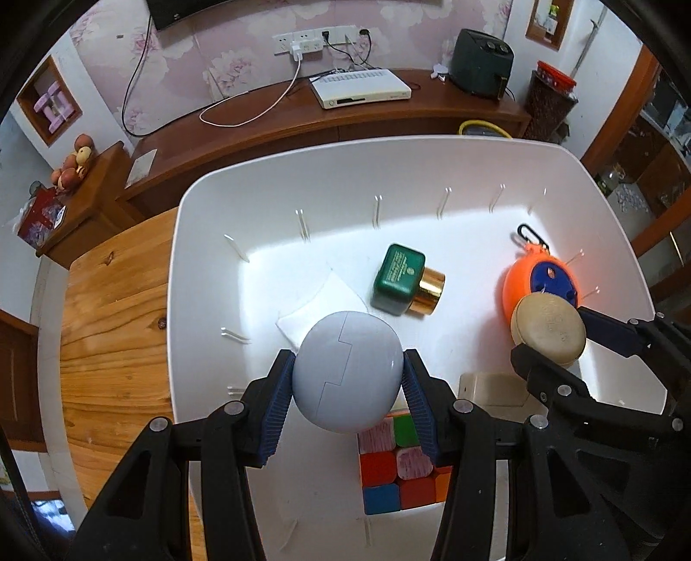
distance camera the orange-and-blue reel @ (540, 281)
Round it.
16cm
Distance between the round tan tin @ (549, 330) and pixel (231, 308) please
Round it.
20cm
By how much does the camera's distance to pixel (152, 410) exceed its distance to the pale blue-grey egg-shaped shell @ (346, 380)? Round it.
6cm
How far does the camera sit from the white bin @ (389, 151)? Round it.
15cm
